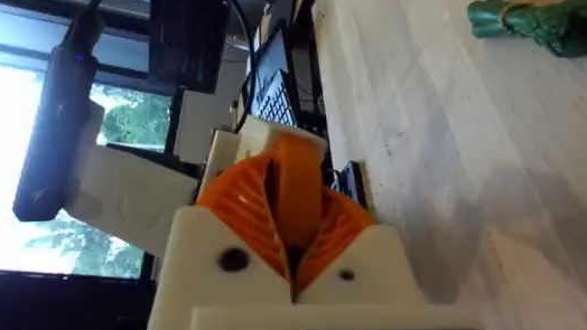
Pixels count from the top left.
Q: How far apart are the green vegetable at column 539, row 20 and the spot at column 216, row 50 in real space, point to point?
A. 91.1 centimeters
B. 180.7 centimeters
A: B
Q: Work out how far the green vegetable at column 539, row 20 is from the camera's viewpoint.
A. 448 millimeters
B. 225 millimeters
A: B
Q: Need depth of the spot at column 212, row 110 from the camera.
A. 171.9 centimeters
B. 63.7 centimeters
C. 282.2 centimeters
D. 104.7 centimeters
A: C
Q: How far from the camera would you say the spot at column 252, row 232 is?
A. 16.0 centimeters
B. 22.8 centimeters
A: A
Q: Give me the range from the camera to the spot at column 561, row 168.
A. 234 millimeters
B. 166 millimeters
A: A
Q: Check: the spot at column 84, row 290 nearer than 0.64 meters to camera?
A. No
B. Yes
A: A
